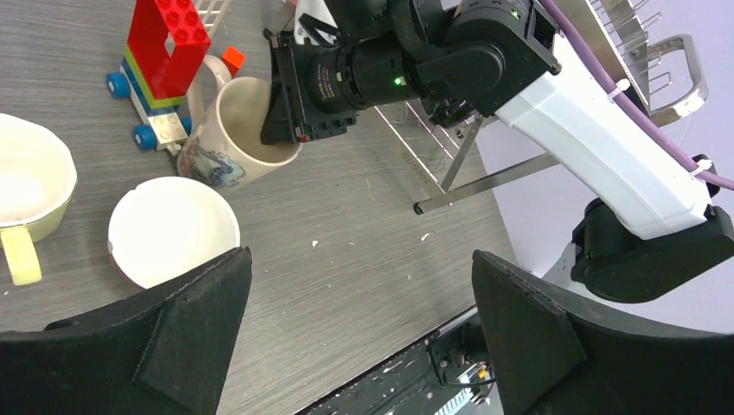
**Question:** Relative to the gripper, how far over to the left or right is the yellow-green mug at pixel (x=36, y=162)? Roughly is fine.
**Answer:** 24 centimeters to the left

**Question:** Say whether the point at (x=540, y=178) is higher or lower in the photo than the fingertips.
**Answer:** higher

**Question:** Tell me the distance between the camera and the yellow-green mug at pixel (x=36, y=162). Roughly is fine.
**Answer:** 27 centimeters

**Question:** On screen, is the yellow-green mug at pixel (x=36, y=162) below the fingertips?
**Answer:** no

